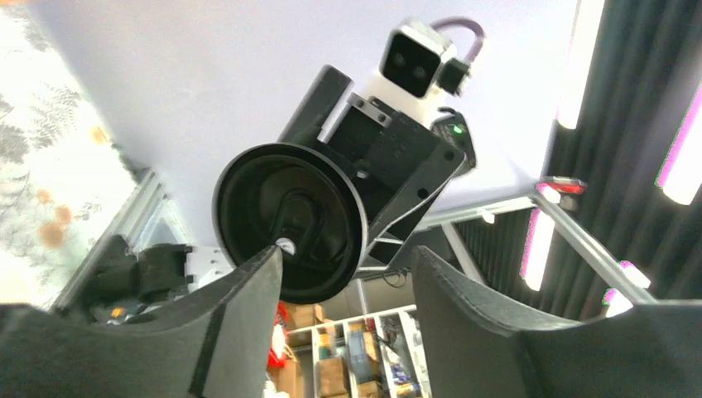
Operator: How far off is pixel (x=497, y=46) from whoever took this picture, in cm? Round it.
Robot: 73 cm
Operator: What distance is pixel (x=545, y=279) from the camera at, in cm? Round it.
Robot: 338 cm
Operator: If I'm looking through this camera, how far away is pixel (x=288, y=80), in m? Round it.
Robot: 0.73 m
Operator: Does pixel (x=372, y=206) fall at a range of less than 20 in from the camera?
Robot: Yes
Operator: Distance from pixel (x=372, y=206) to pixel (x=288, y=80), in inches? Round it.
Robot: 21 in
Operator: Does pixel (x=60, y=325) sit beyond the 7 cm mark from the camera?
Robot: No
